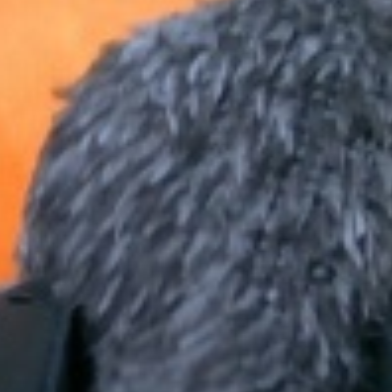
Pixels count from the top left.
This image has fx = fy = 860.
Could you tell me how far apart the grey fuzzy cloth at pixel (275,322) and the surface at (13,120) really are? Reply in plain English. A straight line from the grey fuzzy cloth at pixel (275,322) to the surface at (13,120) would be 7.4 cm long.
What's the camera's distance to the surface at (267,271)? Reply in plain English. The camera sees the surface at (267,271) at a depth of 8.2 cm.
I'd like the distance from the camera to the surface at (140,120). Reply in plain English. The photo places the surface at (140,120) at a depth of 9.0 cm.
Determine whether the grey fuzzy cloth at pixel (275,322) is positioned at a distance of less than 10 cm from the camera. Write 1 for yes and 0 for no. 1
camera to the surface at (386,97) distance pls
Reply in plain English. Seen from the camera, the surface at (386,97) lies at a depth of 9.3 cm.
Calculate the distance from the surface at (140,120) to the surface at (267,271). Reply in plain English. A string stretched from the surface at (140,120) to the surface at (267,271) would measure 2.1 cm.
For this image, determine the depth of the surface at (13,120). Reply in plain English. The depth at the surface at (13,120) is 13.9 cm.
